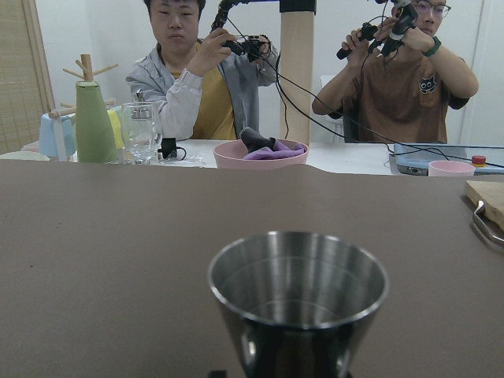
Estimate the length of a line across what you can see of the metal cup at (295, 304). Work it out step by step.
Actual span ≈ 4.1 cm
Opposite edges: (217, 304), (382, 304)
Apparent span = 382 - 217 = 165 px
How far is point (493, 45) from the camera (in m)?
2.061
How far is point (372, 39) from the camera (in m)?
1.184
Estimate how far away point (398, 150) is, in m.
0.993
